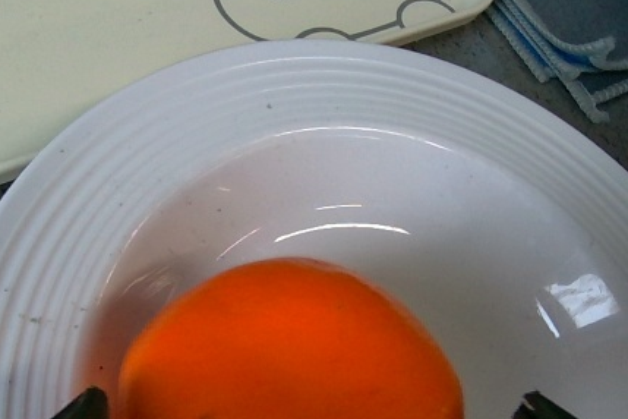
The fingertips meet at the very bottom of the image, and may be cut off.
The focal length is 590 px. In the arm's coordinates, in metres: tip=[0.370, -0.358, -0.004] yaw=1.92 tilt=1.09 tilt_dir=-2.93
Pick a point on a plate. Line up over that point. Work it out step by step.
Plate: at (390, 163)
Spot straight below the gripper: (304, 408)
Offset right in the picture ≈ 0.038 m
Offset up in the picture ≈ 0.086 m
Picture right, in the arm's axes = (cos(yaw), sin(yaw)) = (cos(1.92), sin(1.92)) = (-0.342, 0.940)
Picture up, in the arm's axes = (-sin(yaw), cos(yaw)) = (-0.940, -0.342)
Move = offset right * picture right + offset up * picture up = 0.038 * (-0.342, 0.940) + 0.086 * (-0.940, -0.342) = (-0.094, 0.006) m
Target = tip + move = (0.370, -0.358) + (-0.094, 0.006) = (0.276, -0.352) m
Length of the move = sqrt((-0.094)^2 + 0.006^2) = 0.094 m
Lined up before the move (within 0.02 m)? 0.094 >= 0.02, so no
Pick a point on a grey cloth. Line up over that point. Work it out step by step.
Grey cloth: at (603, 6)
Spot straight below the gripper: (304, 408)
Offset right in the picture ≈ 0.157 m
Offset up in the picture ≈ 0.208 m
Picture right, in the arm's axes = (cos(yaw), sin(yaw)) = (cos(1.92), sin(1.92)) = (-0.342, 0.940)
Picture up, in the arm's axes = (-sin(yaw), cos(yaw)) = (-0.940, -0.342)
Move = offset right * picture right + offset up * picture up = 0.157 * (-0.342, 0.940) + 0.208 * (-0.940, -0.342) = (-0.249, 0.076) m
Target = tip + move = (0.370, -0.358) + (-0.249, 0.076) = (0.121, -0.282) m
Length of the move = sqrt((-0.249)^2 + 0.076^2) = 0.260 m
Lined up before the move (within 0.02 m)? 0.260 >= 0.02, so no
